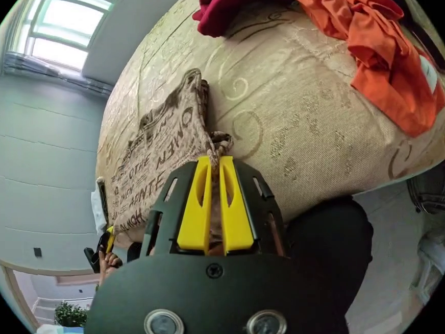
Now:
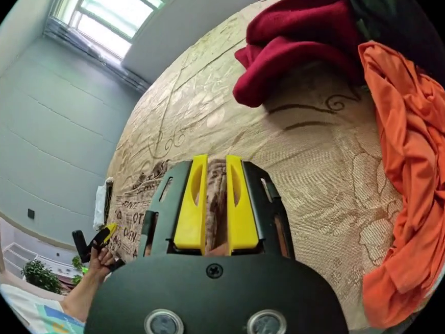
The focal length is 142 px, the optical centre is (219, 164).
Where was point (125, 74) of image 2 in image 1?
[87, 83]
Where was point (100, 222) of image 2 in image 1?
[102, 223]
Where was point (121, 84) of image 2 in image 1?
[85, 94]
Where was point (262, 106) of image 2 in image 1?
[222, 37]
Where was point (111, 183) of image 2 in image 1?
[102, 182]
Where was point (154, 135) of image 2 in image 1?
[133, 110]
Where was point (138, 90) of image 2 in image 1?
[103, 95]
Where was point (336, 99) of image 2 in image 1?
[274, 14]
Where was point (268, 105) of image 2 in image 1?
[227, 33]
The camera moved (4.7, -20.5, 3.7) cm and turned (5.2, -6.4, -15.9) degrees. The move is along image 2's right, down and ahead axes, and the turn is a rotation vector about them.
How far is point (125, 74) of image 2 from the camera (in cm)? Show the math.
Same point in image 1: (87, 83)
Lens distortion: too large to triangulate
Estimated depth: about 213.7 cm
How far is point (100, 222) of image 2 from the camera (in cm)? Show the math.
Same point in image 1: (102, 223)
Lens distortion: too large to triangulate
Estimated depth: about 90.0 cm
